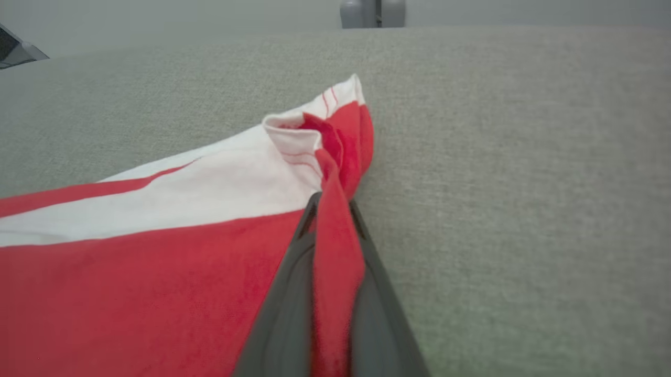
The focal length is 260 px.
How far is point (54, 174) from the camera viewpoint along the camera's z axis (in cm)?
16.6

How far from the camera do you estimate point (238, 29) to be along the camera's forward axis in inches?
20.07

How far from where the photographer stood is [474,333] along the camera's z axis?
8.7cm

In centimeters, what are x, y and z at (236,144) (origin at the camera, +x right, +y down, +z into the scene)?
(-5.4, -2.2, 14.3)

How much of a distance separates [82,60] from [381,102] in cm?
33.1

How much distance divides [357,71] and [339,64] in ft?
0.050

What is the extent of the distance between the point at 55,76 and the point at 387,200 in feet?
1.203

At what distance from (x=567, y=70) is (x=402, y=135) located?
105 millimetres

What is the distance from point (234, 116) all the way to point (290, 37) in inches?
3.70

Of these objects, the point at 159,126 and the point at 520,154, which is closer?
the point at 520,154

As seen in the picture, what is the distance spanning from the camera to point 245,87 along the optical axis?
177 mm

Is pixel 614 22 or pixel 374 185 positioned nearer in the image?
pixel 374 185

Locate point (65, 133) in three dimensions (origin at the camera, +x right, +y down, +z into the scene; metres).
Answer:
(-0.205, -0.038, 0.189)

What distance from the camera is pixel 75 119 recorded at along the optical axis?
0.197 metres

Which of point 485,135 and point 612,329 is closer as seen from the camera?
point 612,329

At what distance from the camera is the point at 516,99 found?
5.30 inches

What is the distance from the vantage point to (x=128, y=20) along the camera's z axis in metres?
0.551

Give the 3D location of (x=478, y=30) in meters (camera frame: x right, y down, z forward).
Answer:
(0.100, -0.106, 0.174)

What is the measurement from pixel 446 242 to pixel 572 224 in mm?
50

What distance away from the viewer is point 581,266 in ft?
0.298

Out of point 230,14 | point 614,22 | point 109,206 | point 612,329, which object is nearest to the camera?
point 612,329

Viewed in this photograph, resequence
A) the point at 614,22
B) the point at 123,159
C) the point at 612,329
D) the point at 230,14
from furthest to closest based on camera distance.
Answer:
the point at 230,14
the point at 614,22
the point at 123,159
the point at 612,329

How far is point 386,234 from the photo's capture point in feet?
0.355
